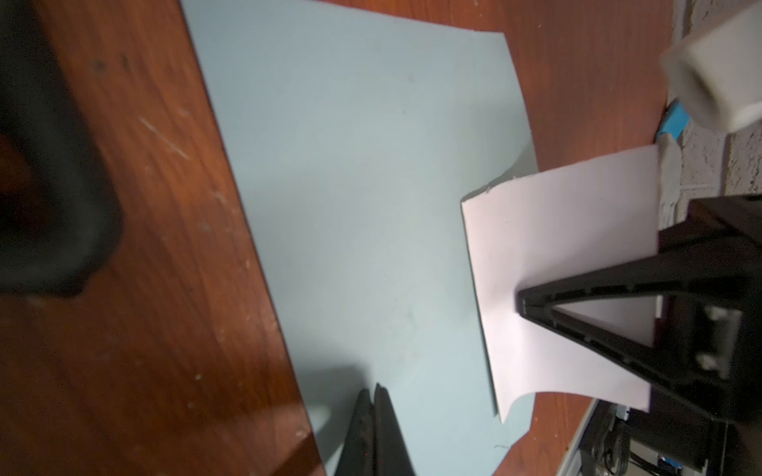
### To set a cup at the far right of the pair in the image, next to which object should it go, the letter at <548, 247> or the envelope at <350, 206>? Return JSON.
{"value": "the letter"}

### In the camera image, which way does the gripper travel when it goes straight from the letter at <548, 247> over to the envelope at <350, 206>: right or left? Return JSON.
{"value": "left"}

### If a ripple spread out evenly in all directions from the camera, which object would it pass second, the envelope at <350, 206> or the letter at <548, 247>? Return JSON.
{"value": "the letter"}

